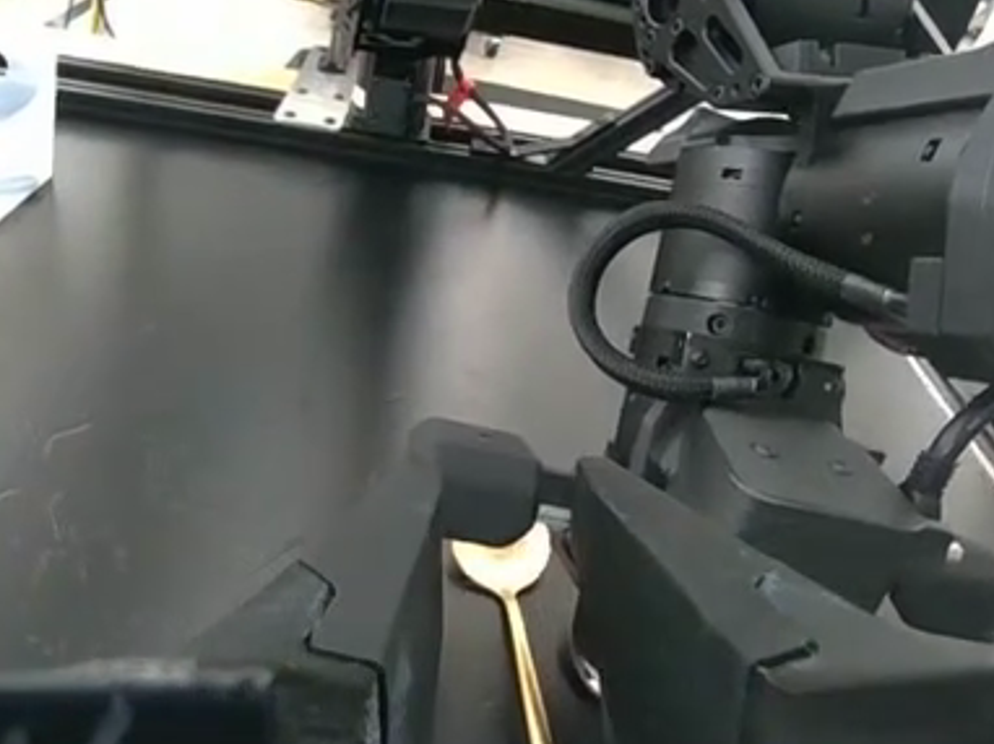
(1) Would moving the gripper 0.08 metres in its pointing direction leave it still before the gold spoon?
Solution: Yes
